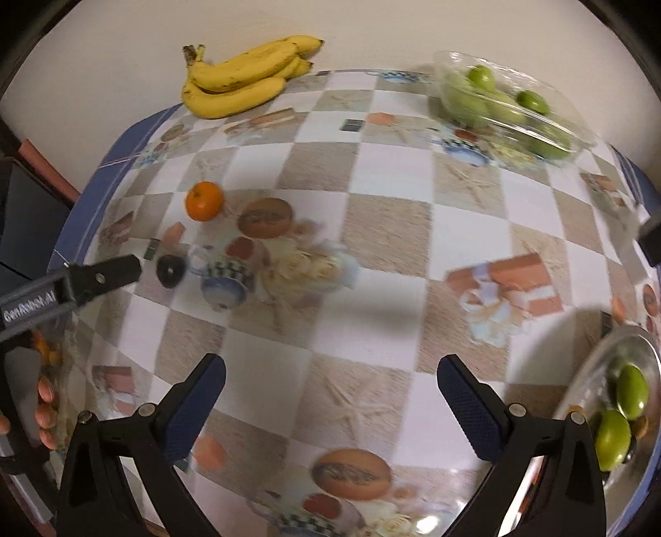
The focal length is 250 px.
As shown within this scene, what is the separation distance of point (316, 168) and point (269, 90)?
170mm

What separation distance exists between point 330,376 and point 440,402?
0.073m

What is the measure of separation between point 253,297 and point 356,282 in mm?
75

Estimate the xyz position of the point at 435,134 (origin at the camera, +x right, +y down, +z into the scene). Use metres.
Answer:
(0.105, -0.148, 0.203)

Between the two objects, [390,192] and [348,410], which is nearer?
[348,410]

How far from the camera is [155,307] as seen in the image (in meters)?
0.194

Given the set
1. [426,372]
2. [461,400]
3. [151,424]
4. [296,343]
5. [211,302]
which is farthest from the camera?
[211,302]

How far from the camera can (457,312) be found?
151 mm

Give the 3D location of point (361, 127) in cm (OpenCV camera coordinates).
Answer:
(3.2, -15.8, 21.9)

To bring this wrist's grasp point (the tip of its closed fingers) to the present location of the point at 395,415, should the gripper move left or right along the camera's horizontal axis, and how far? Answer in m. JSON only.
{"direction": "right", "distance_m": 0.039}

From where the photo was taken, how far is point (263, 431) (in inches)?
5.74

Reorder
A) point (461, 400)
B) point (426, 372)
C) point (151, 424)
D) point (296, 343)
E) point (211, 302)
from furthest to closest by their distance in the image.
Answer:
point (211, 302) → point (296, 343) → point (426, 372) → point (461, 400) → point (151, 424)

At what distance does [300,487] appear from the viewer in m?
0.128

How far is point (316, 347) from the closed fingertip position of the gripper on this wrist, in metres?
0.033

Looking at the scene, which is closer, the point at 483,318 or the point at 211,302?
the point at 483,318

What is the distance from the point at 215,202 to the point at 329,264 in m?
0.117

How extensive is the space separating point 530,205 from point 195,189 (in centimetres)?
29.8

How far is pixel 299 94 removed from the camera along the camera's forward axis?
267 millimetres

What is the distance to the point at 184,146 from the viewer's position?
0.896 ft

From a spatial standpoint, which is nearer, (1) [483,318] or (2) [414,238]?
(1) [483,318]

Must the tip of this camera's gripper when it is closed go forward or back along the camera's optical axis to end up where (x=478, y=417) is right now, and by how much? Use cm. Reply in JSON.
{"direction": "back", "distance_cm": 6.2}

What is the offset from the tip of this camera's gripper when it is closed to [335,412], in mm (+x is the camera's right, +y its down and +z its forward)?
(2, 43, 15)

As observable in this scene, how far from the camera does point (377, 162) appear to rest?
19.9 cm

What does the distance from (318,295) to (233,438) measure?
12.1 cm

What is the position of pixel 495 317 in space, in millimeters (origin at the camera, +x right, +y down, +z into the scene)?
(113, 23, 144)

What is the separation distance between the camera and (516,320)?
14.0cm

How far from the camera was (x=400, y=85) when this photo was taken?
9.66 inches
